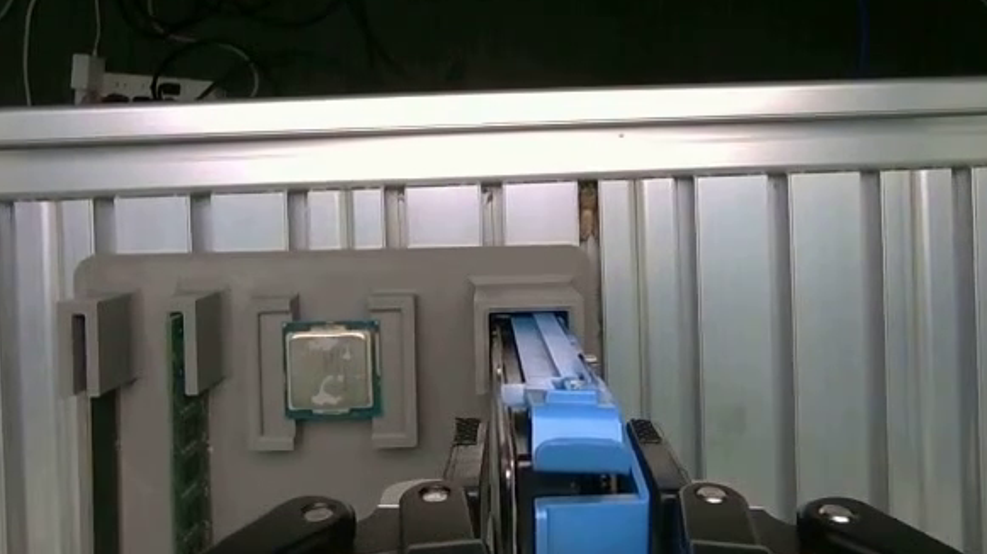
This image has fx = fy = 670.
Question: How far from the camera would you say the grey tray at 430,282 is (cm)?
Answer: It's about 26.9 cm away.

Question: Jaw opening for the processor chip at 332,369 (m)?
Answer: Just about 0.036 m.

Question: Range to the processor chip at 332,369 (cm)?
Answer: About 25.5 cm from the camera.

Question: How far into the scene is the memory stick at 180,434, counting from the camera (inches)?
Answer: Maybe 9.6 in.

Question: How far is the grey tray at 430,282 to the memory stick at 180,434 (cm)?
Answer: Roughly 10.6 cm.

